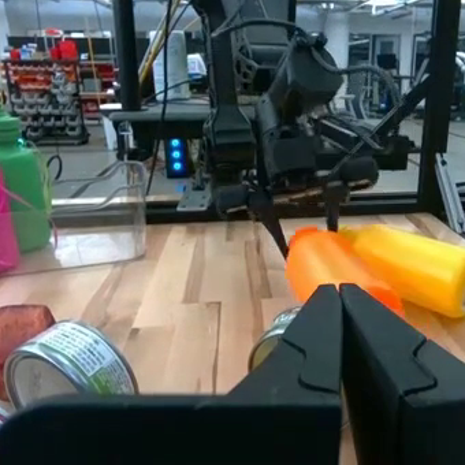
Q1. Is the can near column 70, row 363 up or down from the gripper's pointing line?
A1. down

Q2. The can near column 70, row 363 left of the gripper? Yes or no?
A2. yes

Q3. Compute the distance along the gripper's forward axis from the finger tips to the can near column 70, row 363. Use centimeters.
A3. 12.2

